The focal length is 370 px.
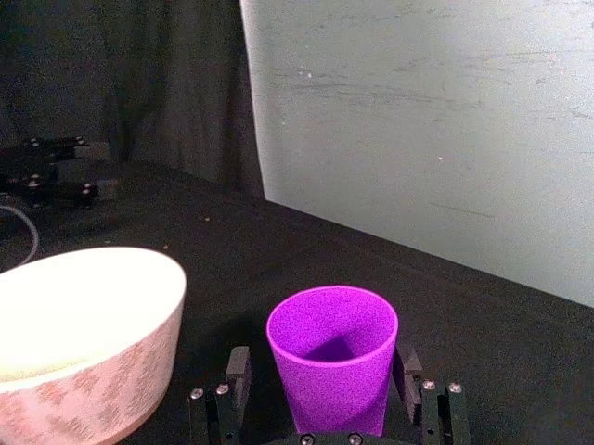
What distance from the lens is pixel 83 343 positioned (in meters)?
0.264

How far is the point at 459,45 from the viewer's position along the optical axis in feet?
1.945

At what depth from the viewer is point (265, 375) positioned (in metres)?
0.269

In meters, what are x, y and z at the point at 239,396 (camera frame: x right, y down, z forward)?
(-0.021, 0.063, 0.133)

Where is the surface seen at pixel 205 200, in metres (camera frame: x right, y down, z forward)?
(-0.146, -0.036, 0.587)

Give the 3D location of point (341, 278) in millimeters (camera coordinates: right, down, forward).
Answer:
(46, 58, 379)

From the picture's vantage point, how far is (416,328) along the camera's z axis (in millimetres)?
312

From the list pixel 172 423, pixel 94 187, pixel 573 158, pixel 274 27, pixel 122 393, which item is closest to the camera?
pixel 122 393

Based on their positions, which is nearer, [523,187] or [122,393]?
[122,393]

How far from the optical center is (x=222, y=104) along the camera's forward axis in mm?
892

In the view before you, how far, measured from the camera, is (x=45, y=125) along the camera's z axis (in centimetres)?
72.9

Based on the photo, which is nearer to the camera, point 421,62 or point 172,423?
point 172,423

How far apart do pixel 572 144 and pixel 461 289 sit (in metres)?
0.359

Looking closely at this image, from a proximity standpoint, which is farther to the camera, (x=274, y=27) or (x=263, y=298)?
(x=274, y=27)

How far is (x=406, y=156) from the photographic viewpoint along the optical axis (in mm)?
719

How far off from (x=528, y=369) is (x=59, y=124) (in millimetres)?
870

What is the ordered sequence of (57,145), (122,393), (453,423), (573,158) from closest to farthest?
(453,423) → (122,393) → (57,145) → (573,158)

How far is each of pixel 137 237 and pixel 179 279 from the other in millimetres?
277

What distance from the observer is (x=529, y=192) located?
592 mm

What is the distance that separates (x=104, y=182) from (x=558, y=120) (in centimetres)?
61.4

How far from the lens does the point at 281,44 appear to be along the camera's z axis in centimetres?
83.9

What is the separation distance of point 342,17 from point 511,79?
0.341 metres

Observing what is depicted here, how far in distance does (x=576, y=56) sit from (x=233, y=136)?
67.0 centimetres
